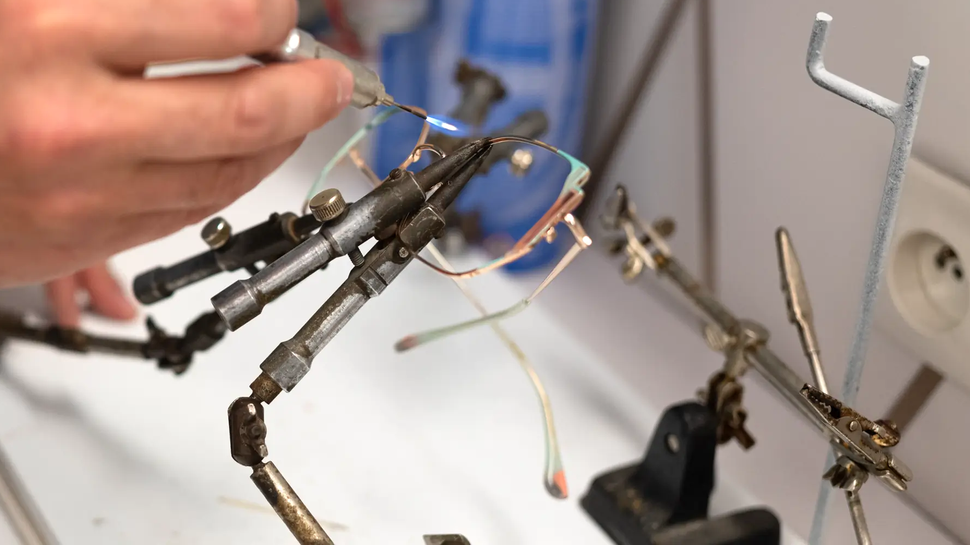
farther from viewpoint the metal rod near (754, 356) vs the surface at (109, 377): surface at (109, 377)
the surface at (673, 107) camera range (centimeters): 77.4
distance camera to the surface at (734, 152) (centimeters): 73.2
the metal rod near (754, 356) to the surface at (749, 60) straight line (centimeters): 16.2
